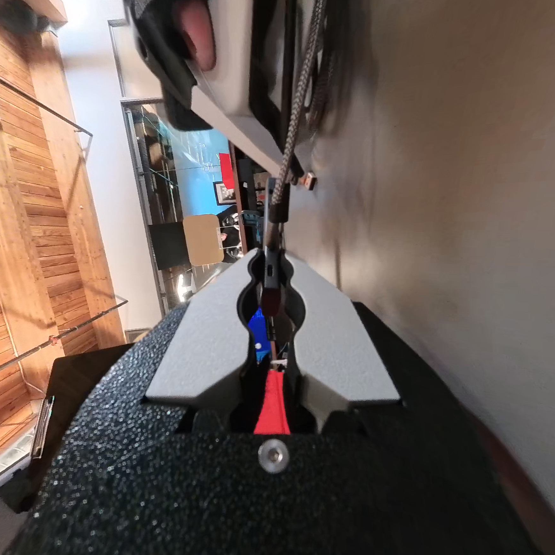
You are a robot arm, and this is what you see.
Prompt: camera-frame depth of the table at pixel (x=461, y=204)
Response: about 7.2 cm

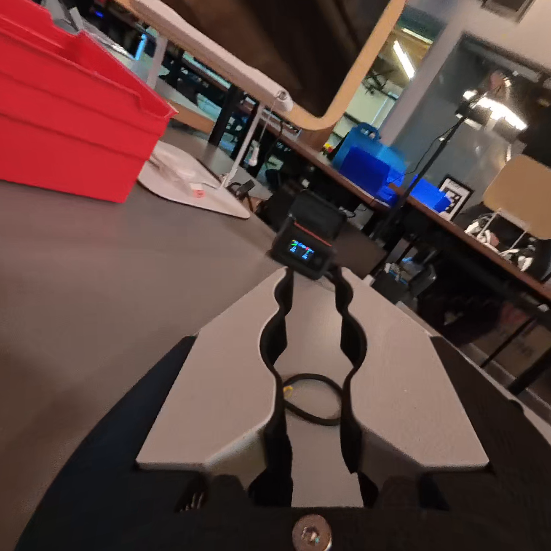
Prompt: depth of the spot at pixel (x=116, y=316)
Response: about 22.6 cm

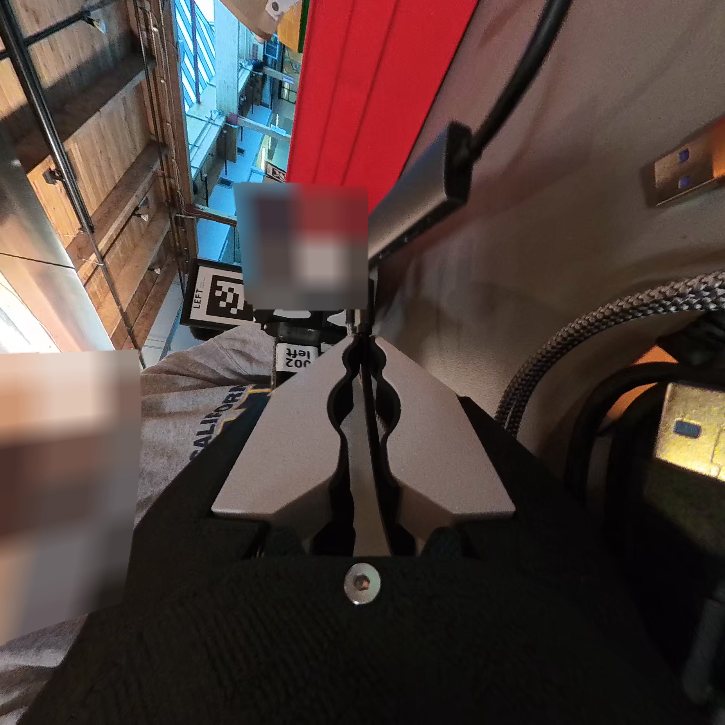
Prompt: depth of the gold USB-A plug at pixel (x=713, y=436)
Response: about 6.3 cm

